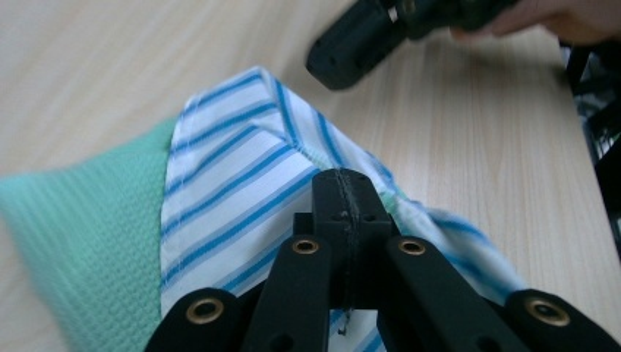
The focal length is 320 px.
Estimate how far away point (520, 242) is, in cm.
16.0
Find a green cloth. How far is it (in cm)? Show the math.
Position in the image: (81, 226)
Endpoints: (13, 236), (158, 236)
Span in pixels = 158 - 13 = 145 px
Actual span ~ 5.7 cm
Distance = focal length * actual span / span in pixels = 320 * 5.7 / 145 = 12.6 cm
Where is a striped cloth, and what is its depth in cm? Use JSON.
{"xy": [235, 184], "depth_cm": 13.7}
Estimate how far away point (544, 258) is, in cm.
15.8
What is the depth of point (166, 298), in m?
0.108
